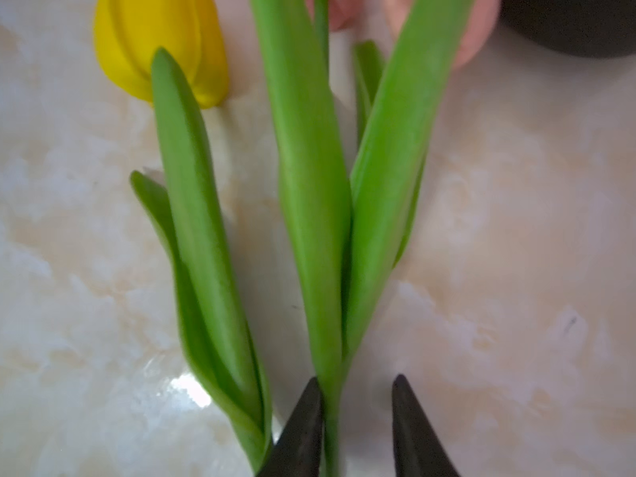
Q1. If a tool sits on the right side of the black vase at (596, 28) in the camera's view and pushes it sideways, will the black vase at (596, 28) move away from the gripper?
A1. no

Q2. On the horizontal interval spanning the centers of the yellow tulip at (135, 25) and the black vase at (596, 28), which end, right or left, is the black vase at (596, 28) at?
A2. right

